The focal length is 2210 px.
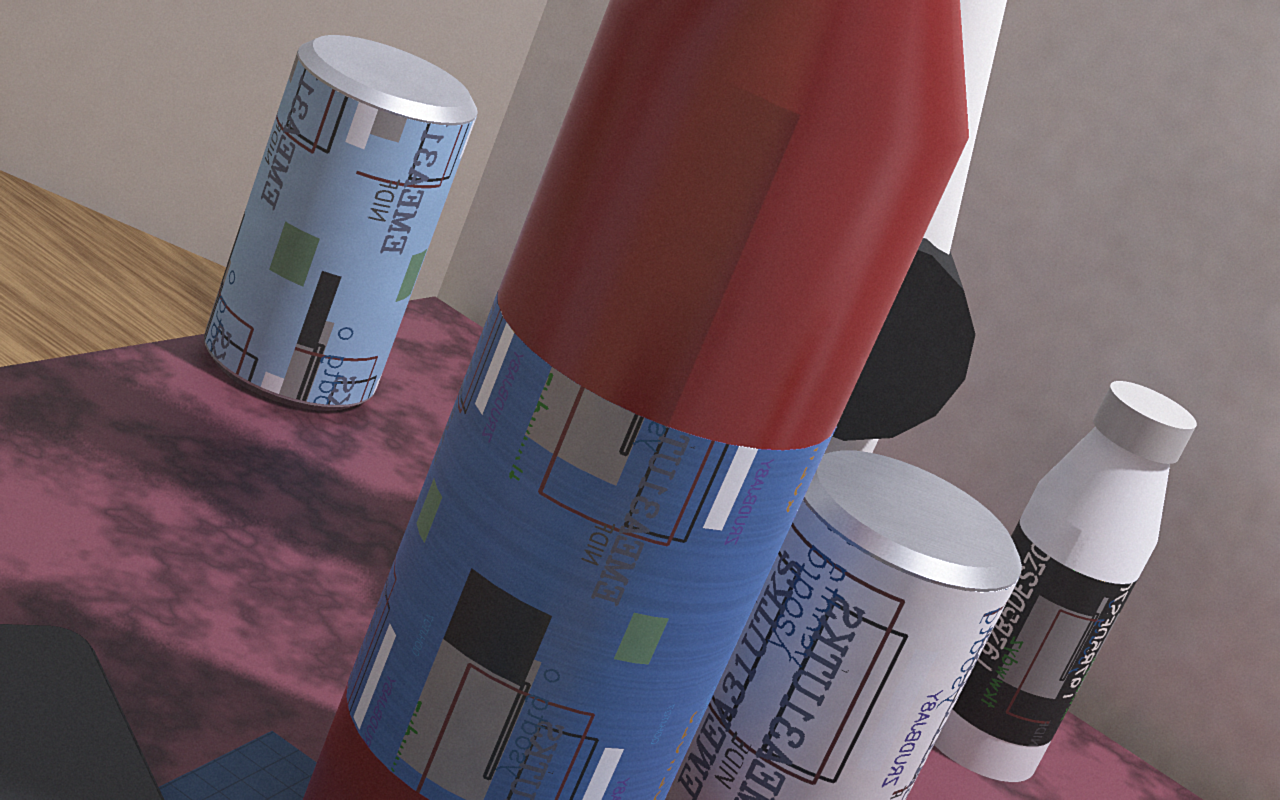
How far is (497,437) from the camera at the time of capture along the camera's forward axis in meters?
0.51

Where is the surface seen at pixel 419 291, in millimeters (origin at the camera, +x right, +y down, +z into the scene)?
(-316, -156, 3175)

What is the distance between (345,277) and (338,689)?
0.598ft

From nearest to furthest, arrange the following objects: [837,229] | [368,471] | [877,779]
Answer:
[837,229]
[877,779]
[368,471]

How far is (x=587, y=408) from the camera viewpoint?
49.8cm

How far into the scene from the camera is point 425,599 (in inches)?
20.99

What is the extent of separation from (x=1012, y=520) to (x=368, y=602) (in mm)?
267

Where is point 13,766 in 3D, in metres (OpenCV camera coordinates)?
(-0.154, 0.090, 0.543)

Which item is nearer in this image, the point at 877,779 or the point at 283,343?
the point at 877,779

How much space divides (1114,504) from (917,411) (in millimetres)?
97

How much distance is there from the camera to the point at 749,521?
515 millimetres

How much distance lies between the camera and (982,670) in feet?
2.41

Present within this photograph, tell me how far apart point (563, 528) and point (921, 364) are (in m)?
0.17

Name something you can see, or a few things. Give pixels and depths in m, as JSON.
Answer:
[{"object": "bottle", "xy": [1068, 582], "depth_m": 0.715}]

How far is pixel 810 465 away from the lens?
1.716 feet

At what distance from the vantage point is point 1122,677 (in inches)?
32.31

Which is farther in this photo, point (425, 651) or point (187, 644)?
point (187, 644)

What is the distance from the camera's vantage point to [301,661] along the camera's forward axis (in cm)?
64.9
